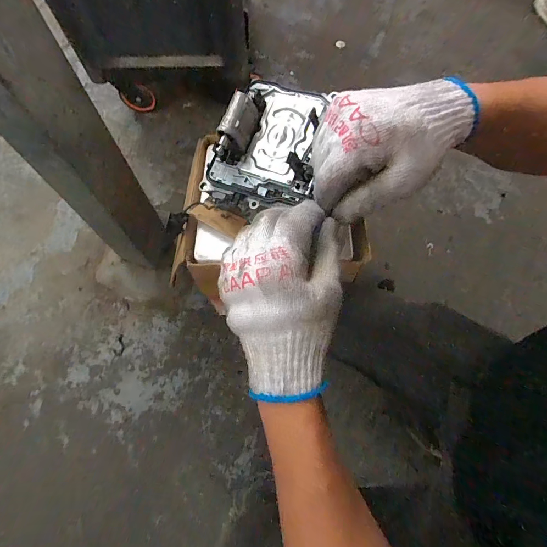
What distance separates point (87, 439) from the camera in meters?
0.714

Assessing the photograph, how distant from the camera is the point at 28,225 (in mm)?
922

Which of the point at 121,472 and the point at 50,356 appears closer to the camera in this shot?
the point at 121,472

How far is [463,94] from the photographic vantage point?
0.231 meters

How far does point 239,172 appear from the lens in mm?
503

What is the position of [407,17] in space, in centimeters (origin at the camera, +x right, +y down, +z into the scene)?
(59.0, -113.0, 143.5)

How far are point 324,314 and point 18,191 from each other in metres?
1.130

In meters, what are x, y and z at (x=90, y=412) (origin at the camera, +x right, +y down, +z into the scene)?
(-0.417, 0.318, 0.743)

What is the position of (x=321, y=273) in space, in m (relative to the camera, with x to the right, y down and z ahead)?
(0.034, 0.000, 0.230)

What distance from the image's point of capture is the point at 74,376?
78.0 centimetres

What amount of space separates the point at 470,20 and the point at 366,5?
43.8 centimetres

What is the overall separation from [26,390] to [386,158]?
3.077 ft

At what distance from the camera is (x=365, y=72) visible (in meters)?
1.242

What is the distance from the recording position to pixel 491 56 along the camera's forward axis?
1.246 meters

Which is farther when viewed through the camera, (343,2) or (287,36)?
(343,2)

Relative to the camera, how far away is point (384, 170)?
224 millimetres

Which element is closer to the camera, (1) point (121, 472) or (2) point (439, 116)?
(2) point (439, 116)

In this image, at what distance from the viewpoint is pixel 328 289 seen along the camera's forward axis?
22.8 centimetres

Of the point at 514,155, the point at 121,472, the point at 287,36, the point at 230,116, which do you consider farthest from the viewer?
the point at 287,36

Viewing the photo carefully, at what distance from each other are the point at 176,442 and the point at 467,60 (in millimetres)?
1611

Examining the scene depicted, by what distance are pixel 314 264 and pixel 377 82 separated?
130.6 centimetres

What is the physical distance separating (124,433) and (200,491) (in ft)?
0.680

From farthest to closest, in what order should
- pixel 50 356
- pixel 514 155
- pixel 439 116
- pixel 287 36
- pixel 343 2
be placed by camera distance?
pixel 343 2, pixel 287 36, pixel 50 356, pixel 514 155, pixel 439 116
